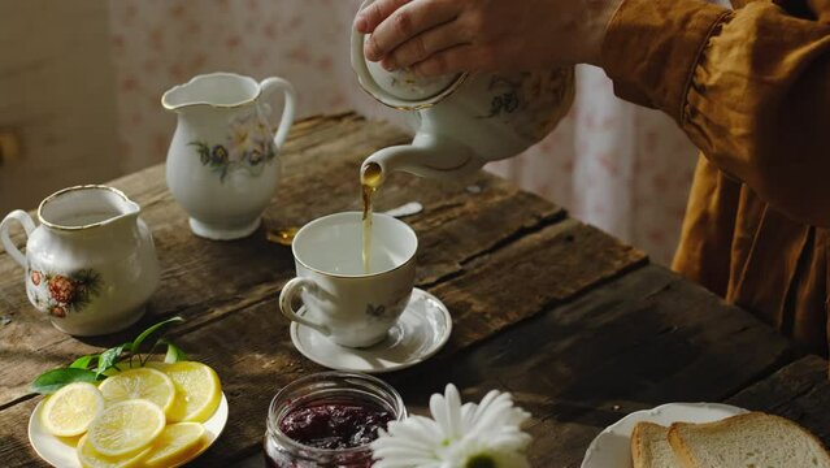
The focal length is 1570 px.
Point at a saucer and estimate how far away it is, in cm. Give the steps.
Position in the image: (395, 345)
Endpoints: (305, 356), (451, 325)
Size in pixels = √((451 − 305)² + (356 − 325)²) = 149 px
Actual size ≈ 12.3 cm
Depth = focal length × actual size / size in pixels = 1570 × 12.3 / 149 = 129.6 cm
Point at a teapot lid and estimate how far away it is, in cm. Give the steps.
Position in the image: (400, 82)
Endpoints: (352, 65), (446, 96)
Size in pixels = √((446 − 352)² + (96 − 65)²) = 99 px
Actual size ≈ 7.9 cm
Depth = focal length × actual size / size in pixels = 1570 × 7.9 / 99 = 125.3 cm
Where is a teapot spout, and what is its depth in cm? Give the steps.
Position in the image: (422, 160)
Endpoints: (361, 165), (477, 156)
Size in pixels = √((477 − 361)² + (165 − 156)²) = 116 px
Actual size ≈ 9.5 cm
Depth = focal length × actual size / size in pixels = 1570 × 9.5 / 116 = 128.6 cm
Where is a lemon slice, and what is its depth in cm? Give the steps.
Position in the image: (126, 428)
Endpoints: (88, 442), (163, 412)
Size in pixels = √((163 − 88)² + (442 − 412)²) = 81 px
Actual size ≈ 5.9 cm
Depth = focal length × actual size / size in pixels = 1570 × 5.9 / 81 = 114.4 cm
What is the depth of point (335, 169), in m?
1.600
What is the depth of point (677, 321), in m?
1.329
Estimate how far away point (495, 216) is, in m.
1.500
